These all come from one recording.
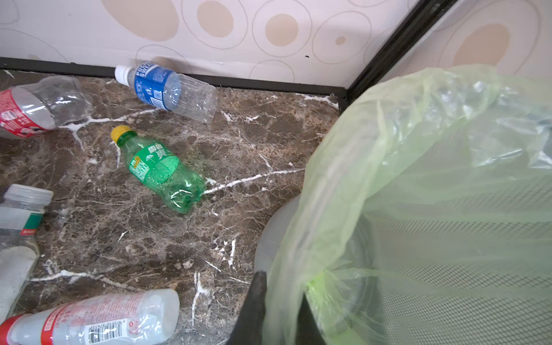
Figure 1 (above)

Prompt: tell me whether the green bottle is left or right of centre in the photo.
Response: left

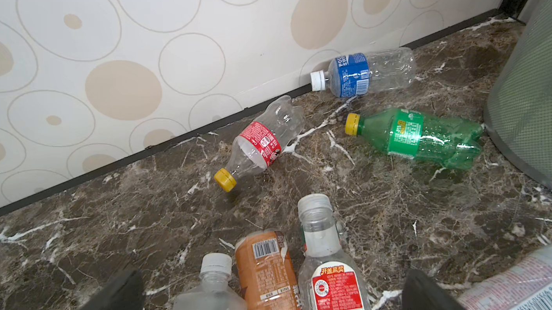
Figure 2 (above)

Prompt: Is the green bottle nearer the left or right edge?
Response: right

